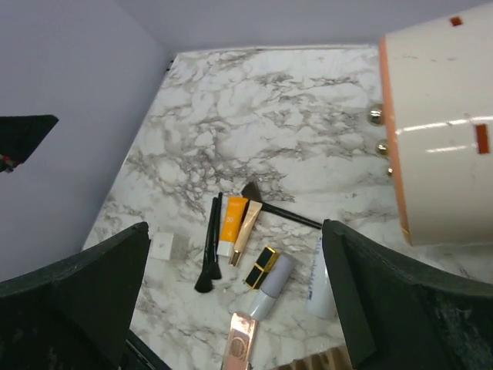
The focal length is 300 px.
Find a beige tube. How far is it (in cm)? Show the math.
Pixel: (254, 206)
Edges: (234, 265), (256, 202)
Span in pixels = sqrt((256 - 234)^2 + (265 - 202)^2) = 67 px
True span: about 12.4 cm
Distance from the camera = focal length * true span / span in pixels = 300 * 12.4 / 67 = 55.5 cm
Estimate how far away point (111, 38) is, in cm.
81.5
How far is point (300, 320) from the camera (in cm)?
47.8
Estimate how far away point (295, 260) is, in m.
0.514
